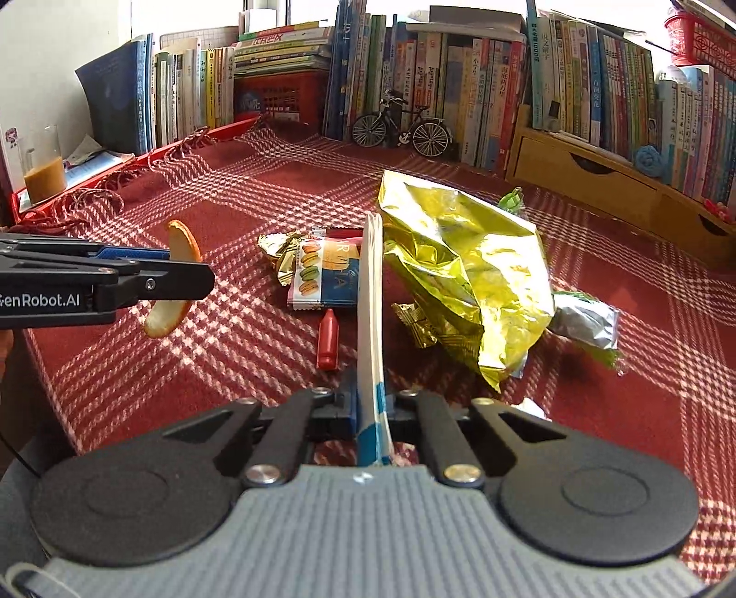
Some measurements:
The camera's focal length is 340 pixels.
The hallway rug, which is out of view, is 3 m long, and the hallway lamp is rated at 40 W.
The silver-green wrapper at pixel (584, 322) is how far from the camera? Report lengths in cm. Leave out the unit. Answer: 19.0
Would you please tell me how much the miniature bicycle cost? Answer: Sorry, the photo can't show that.
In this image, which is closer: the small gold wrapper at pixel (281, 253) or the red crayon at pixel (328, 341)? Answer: red crayon
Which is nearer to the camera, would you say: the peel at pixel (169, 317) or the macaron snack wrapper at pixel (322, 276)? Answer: peel
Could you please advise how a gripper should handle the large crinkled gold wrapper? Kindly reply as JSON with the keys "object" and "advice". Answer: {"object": "large crinkled gold wrapper", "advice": "Please pinch a raised fold gently and lift slowly, as the thin material may tear or slip."}
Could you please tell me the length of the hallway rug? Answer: The hallway rug is 3 m long.
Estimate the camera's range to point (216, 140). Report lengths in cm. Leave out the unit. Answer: 52.4
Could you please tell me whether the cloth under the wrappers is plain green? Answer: No, it is a red cloth with a pale checked pattern.
